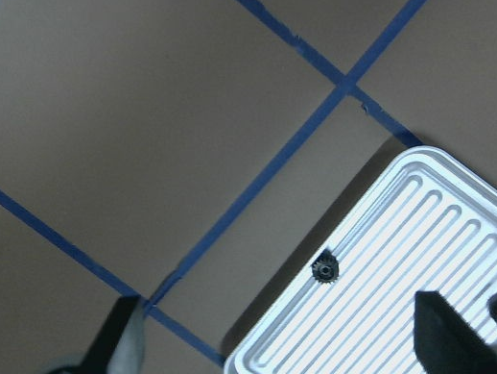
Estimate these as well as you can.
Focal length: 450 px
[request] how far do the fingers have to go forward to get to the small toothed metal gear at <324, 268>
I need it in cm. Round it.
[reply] 18
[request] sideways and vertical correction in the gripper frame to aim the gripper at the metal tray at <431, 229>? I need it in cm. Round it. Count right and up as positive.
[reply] (+13, -3)
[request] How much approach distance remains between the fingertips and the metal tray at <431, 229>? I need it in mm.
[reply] 187
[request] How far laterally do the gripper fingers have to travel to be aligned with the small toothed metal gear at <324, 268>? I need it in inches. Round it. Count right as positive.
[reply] +2
